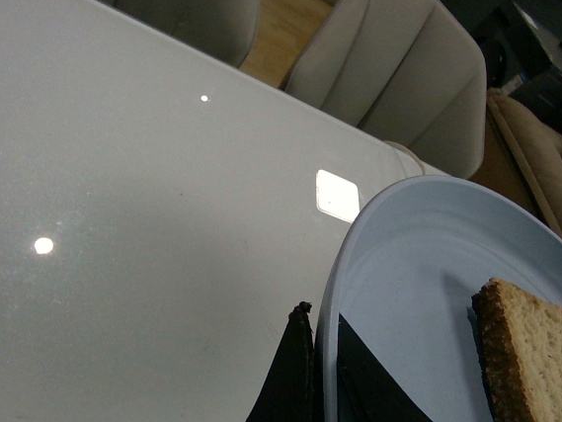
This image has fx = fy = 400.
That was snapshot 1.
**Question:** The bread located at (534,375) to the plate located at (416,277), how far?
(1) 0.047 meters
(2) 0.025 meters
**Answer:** (1)

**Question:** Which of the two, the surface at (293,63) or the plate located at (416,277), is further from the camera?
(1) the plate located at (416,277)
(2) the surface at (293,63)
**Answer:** (2)

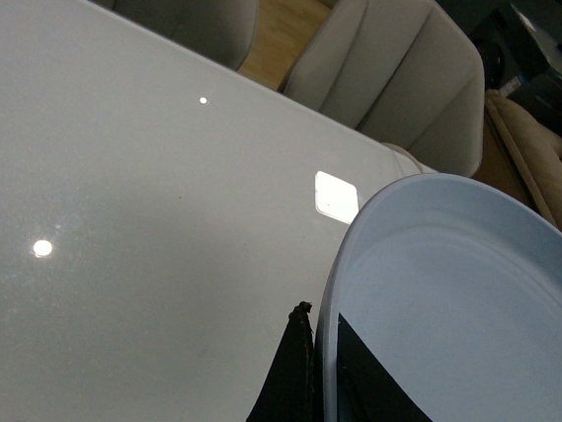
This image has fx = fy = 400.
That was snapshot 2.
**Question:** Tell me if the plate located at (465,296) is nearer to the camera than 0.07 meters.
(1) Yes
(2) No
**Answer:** (2)

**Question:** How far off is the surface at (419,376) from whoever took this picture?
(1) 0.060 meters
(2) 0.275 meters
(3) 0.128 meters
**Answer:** (3)

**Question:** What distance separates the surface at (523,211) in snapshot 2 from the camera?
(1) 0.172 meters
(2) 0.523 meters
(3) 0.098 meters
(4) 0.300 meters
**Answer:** (1)

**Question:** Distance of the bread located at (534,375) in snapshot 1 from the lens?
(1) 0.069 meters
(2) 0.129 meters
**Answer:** (2)

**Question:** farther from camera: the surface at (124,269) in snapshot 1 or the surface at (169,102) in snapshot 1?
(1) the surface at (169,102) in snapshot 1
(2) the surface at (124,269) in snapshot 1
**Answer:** (1)

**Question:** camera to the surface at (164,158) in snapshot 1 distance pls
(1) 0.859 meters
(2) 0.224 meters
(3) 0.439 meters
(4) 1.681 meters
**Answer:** (3)

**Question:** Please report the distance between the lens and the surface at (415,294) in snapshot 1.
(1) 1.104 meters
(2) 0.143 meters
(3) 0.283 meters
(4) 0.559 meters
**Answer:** (2)

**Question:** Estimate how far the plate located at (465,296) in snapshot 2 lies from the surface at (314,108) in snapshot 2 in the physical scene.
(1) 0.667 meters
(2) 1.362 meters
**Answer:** (1)

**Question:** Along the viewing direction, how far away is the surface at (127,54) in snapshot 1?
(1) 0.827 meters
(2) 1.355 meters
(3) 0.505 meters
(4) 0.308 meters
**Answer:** (3)

